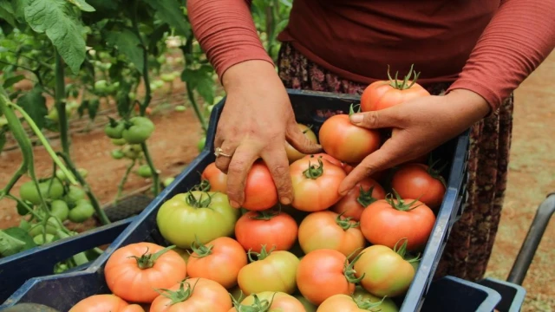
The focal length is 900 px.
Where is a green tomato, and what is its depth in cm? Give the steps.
Location: (196, 217)
Edges: (157, 223), (239, 212)
Apparent span = √((239 − 157)² + (223 − 212)²) = 83 px
Actual span ≈ 8.5 cm
Distance = focal length × actual span ÷ apparent span = 900 × 8.5 ÷ 83 = 92.2 cm
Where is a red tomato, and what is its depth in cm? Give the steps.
Location: (143, 271)
Edges: (106, 277), (185, 263)
Apparent span = √((185 − 106)² + (277 − 263)²) = 80 px
Actual span ≈ 7.6 cm
Distance = focal length × actual span ÷ apparent span = 900 × 7.6 ÷ 80 = 85.5 cm
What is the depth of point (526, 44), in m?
0.893
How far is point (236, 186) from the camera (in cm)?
86.5
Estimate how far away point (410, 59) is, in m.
1.026
